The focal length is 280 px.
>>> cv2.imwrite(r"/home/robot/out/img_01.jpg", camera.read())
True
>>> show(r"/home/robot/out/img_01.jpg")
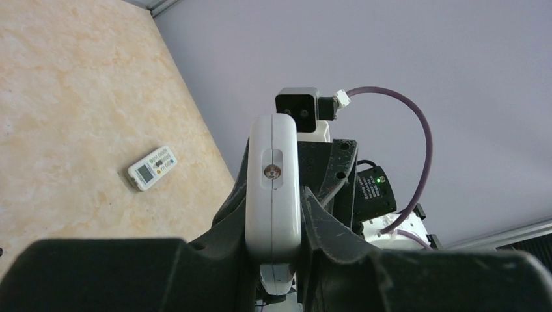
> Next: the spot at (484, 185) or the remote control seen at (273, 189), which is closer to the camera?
That would be the remote control seen at (273, 189).
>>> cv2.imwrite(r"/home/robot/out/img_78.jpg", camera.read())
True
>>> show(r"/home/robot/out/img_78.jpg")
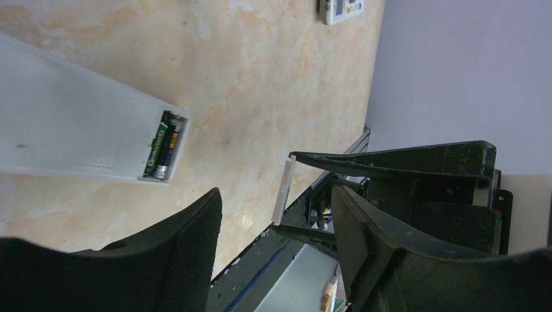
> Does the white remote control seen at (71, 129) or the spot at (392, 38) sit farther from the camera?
The spot at (392, 38), I'd say.
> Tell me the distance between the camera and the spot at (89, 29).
That's 14.3 centimetres.
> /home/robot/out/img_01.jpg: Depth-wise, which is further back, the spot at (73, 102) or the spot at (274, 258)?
The spot at (73, 102) is the more distant one.
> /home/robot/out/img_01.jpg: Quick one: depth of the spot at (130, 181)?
The depth is 49.9 centimetres.
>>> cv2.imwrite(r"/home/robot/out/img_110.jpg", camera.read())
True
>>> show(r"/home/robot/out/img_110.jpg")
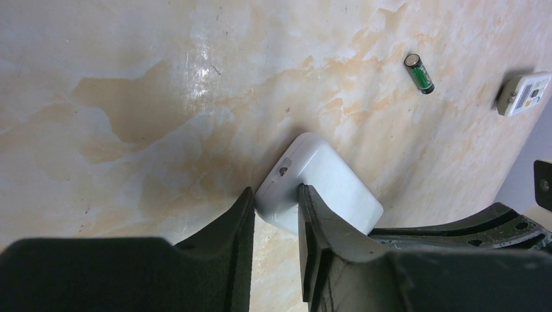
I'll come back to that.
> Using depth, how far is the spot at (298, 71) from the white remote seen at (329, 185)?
Around 6.8 centimetres.
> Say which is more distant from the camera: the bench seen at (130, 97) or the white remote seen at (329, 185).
The white remote, I'd say.
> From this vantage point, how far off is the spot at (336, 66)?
Roughly 15.4 centimetres.
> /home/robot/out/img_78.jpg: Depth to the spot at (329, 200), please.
Depth: 55.9 centimetres.
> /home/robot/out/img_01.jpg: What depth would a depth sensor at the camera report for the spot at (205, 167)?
The spot at (205, 167) sits about 74.5 centimetres away.
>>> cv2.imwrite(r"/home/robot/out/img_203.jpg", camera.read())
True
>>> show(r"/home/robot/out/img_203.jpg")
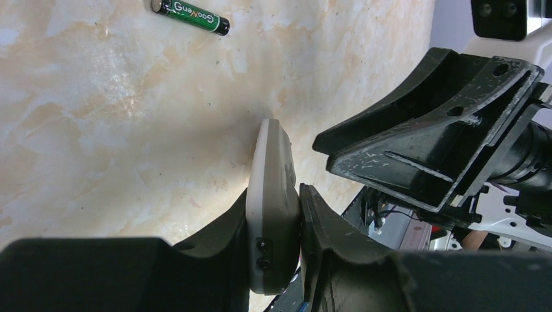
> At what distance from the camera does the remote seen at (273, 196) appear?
About 10.5 centimetres.
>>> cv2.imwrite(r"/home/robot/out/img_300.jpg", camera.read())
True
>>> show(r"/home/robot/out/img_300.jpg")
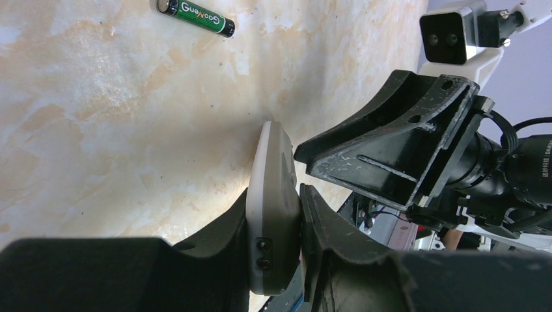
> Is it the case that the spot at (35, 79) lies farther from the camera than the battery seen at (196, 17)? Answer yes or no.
no
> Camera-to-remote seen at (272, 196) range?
Maybe 10.4 centimetres.
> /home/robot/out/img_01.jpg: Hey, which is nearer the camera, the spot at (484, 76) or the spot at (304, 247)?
Going with the spot at (304, 247).
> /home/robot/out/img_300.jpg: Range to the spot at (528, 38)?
It's roughly 54.7 centimetres from the lens.
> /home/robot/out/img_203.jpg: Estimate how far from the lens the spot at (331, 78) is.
Depth: 29.1 centimetres.
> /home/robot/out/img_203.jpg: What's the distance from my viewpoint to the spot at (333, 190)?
It's roughly 36.4 centimetres from the lens.
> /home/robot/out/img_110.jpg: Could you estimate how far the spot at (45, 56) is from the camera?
The spot at (45, 56) sits about 8.0 centimetres away.
